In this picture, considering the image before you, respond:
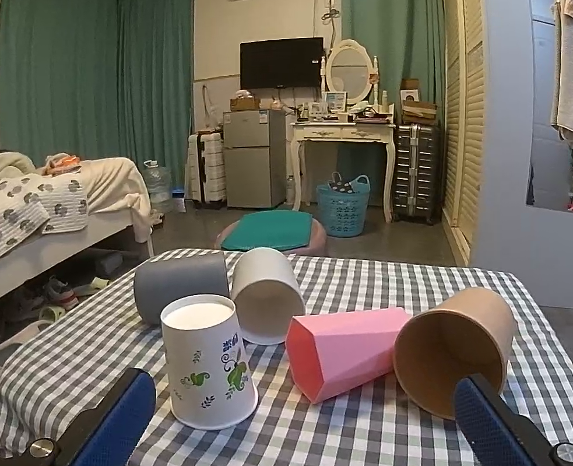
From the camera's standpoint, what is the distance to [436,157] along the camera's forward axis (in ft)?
7.73

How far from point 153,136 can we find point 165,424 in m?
3.80

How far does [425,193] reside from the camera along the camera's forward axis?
7.967 feet

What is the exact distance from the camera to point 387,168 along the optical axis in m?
2.44

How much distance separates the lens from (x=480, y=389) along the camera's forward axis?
81 mm

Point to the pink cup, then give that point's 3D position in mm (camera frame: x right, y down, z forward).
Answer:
(342, 350), at (40, 83, 246)

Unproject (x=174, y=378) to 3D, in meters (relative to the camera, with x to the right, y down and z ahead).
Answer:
(-0.080, 0.100, 0.229)

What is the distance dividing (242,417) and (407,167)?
7.962 ft

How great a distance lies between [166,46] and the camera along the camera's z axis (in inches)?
128.24

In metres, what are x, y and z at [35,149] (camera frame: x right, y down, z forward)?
(-2.220, -0.800, 2.570)

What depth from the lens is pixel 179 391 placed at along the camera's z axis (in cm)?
22.9

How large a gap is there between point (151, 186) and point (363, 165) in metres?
1.76

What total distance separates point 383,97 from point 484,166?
1.61 m

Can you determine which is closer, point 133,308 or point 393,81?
point 133,308

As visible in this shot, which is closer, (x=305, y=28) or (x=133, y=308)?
(x=133, y=308)

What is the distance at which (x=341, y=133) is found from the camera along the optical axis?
2.49 meters

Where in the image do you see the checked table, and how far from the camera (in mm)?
(365, 461), 194 mm

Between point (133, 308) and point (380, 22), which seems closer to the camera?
point (133, 308)

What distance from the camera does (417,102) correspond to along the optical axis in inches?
93.62
